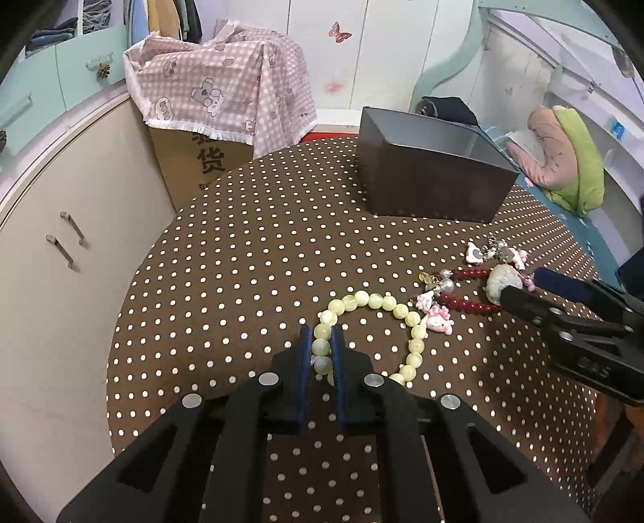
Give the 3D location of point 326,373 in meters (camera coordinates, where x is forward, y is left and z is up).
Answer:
(0.126, -0.002, -0.055)

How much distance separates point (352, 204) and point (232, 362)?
16.0cm

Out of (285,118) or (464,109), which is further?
(464,109)

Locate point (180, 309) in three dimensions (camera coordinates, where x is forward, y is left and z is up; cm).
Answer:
(14.3, 9.4, -2.5)

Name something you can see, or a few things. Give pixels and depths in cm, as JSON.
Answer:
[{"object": "dotted counter", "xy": [250, 250], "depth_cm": 17.6}]

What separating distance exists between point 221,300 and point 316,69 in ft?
4.798

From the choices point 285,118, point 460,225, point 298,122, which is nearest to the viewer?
point 460,225

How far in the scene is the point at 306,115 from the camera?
103.4 centimetres

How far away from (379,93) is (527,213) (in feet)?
4.541

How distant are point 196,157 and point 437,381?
91.8cm

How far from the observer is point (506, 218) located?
233 millimetres

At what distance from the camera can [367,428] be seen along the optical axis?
6.4 cm

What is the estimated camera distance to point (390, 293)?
16.3 cm

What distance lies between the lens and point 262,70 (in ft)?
1.638

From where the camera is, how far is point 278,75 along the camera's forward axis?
22.92 inches

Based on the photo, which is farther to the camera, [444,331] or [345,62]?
[345,62]

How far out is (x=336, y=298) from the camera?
0.158 meters

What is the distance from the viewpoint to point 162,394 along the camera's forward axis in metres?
0.109
